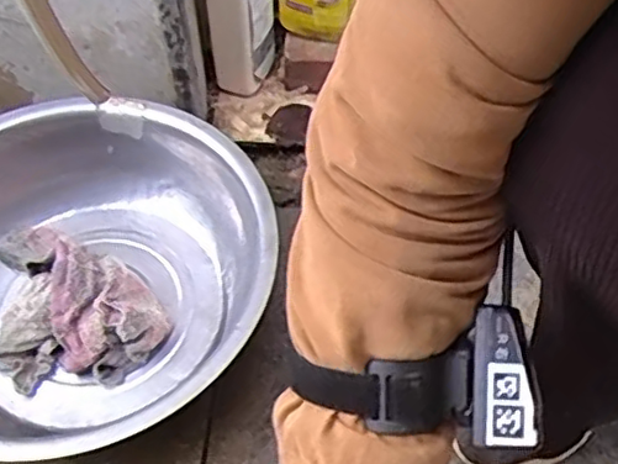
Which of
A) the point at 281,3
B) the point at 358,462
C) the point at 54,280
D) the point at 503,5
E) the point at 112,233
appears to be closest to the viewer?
the point at 503,5

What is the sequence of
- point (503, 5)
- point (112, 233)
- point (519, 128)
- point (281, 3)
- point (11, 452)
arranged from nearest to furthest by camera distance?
point (503, 5) < point (519, 128) < point (11, 452) < point (112, 233) < point (281, 3)

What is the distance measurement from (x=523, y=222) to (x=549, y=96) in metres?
0.06

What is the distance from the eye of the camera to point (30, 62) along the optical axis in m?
0.80

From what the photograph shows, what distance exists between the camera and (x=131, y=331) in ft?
2.22

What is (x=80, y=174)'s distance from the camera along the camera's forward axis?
0.77 metres

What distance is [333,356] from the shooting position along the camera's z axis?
0.35m

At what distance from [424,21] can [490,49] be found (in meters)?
0.03

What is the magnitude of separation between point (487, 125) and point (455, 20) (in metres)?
0.04

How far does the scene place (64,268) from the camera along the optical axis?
26.64 inches

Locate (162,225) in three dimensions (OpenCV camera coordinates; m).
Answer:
(-0.151, -0.007, 0.789)

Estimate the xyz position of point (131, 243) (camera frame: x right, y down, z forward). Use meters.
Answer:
(-0.181, 0.012, 0.779)

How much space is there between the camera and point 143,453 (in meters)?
0.65

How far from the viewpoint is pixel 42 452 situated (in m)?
0.56

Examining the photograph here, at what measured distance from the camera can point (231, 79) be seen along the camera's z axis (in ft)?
3.01

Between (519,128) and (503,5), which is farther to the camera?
(519,128)

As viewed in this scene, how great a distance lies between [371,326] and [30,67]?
0.61 metres

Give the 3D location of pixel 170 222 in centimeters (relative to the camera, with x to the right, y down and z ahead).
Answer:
(-14.2, -1.0, 78.8)

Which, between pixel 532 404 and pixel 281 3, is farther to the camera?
pixel 281 3

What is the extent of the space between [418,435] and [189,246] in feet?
1.54

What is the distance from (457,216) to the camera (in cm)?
33.8

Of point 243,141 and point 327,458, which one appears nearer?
point 327,458

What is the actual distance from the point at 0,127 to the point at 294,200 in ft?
0.98
